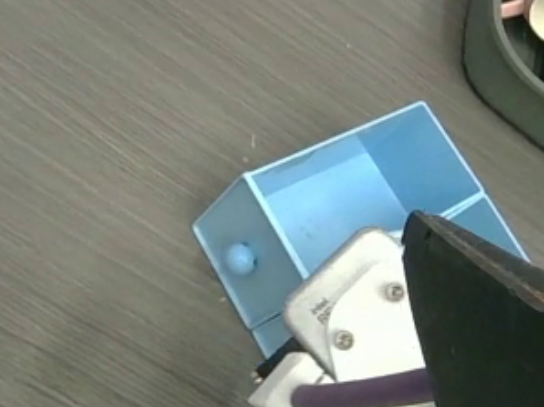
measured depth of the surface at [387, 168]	53 centimetres
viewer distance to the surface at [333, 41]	58 centimetres
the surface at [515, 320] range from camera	10 centimetres
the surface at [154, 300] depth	42 centimetres
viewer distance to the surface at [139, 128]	46 centimetres
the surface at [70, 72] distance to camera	45 centimetres
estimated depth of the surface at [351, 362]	20 centimetres
